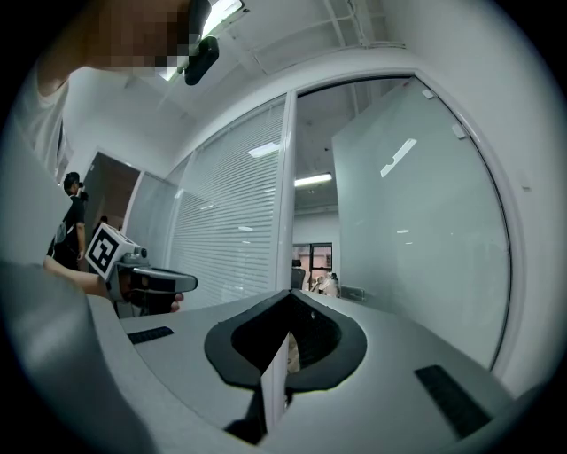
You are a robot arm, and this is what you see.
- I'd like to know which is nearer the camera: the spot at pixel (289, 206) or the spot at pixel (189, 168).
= spot at pixel (289, 206)
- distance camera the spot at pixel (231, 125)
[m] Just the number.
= 0.981
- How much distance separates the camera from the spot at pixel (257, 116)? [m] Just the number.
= 0.860
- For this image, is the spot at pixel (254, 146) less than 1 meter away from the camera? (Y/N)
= Y.
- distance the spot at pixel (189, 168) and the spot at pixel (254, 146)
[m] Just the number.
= 0.907
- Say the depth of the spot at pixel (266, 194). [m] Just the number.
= 0.571
